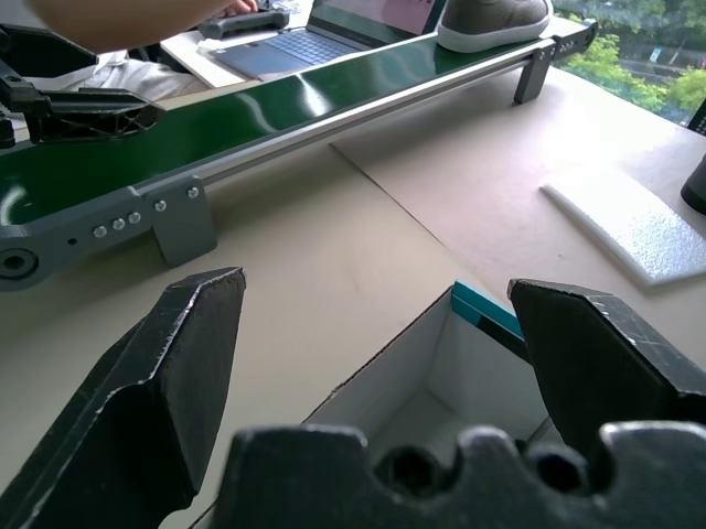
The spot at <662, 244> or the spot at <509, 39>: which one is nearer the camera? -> The spot at <662, 244>.
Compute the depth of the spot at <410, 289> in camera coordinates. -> 31.1 cm.
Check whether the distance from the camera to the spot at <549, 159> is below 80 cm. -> Yes.
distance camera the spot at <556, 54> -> 49.5 cm.
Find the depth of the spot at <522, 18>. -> 46.6 cm.
